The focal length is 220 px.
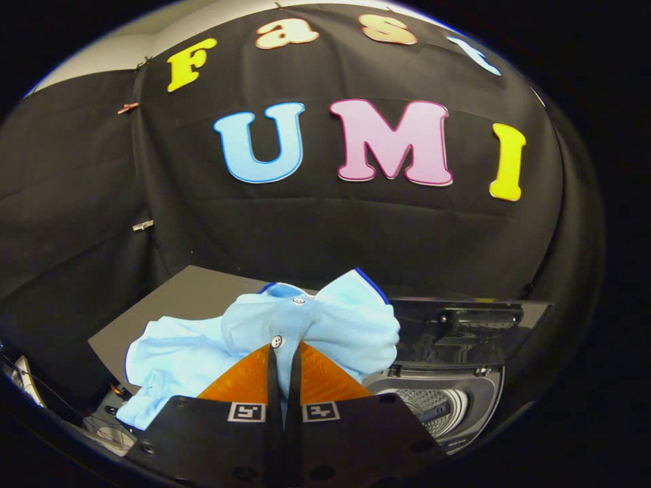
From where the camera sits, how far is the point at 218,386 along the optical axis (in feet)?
0.248

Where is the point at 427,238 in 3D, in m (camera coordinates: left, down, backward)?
(-0.355, -0.023, -0.696)

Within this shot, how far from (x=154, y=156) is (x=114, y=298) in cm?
86.3

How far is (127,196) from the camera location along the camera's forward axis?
2.281ft

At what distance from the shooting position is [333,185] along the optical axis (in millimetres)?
680

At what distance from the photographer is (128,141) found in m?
0.611

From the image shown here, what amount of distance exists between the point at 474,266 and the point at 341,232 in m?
0.550

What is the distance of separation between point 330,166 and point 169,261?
97.7cm

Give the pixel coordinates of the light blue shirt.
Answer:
(268,332)

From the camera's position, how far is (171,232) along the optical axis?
89.8cm

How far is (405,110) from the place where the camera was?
50.7cm

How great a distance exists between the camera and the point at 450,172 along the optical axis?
57.3cm

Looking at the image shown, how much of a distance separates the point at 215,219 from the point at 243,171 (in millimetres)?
285

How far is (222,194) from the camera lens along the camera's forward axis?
773 mm

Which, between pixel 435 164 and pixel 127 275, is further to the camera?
pixel 127 275

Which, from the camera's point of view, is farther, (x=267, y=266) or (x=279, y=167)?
(x=267, y=266)

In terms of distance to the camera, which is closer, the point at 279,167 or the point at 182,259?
the point at 279,167

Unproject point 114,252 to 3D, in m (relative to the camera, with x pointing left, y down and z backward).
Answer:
(0.992, 0.043, -0.673)
